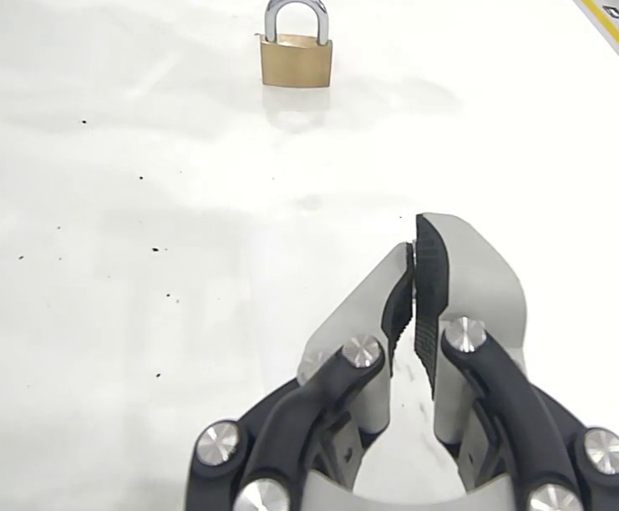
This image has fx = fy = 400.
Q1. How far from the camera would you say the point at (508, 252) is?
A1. Approx. 21.9 centimeters

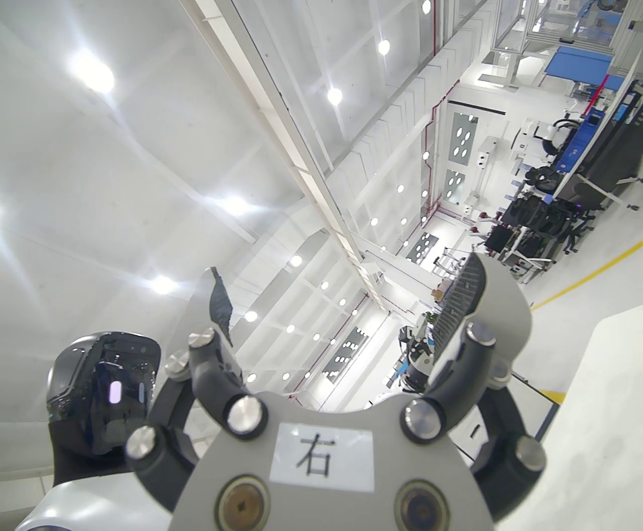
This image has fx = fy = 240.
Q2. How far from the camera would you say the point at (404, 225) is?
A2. Approx. 873.7 centimeters

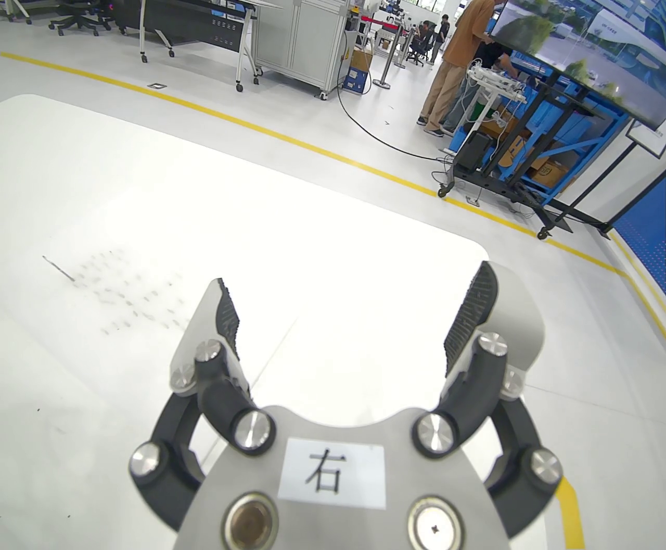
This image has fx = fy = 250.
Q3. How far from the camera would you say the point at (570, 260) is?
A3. Approx. 200.7 centimeters

